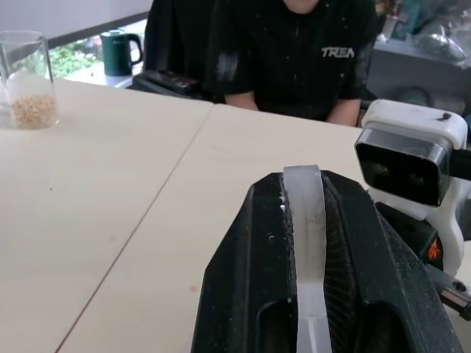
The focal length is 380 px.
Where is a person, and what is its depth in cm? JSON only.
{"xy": [292, 38], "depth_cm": 90.2}
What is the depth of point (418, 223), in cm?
19.8
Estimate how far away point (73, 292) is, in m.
0.315
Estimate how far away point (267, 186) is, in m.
0.089
